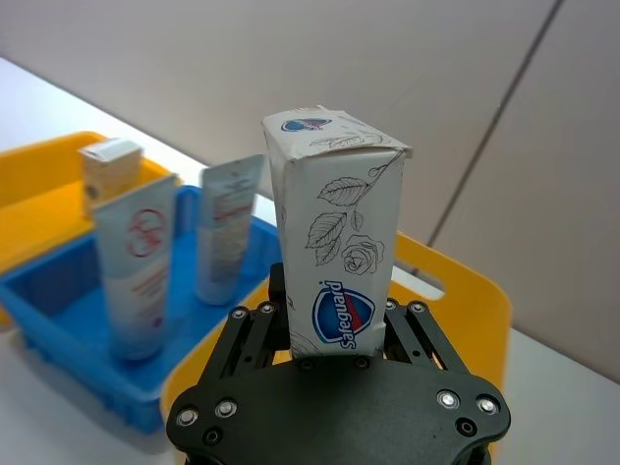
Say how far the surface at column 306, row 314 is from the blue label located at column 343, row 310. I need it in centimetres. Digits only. 1.2
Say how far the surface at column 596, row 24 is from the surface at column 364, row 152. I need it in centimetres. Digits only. 37.8
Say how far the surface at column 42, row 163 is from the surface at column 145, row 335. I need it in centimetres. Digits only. 30.0
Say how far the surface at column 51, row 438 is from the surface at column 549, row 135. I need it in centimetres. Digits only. 52.2
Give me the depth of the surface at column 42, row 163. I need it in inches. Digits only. 18.9
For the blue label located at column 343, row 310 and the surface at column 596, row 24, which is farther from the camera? surface at column 596, row 24
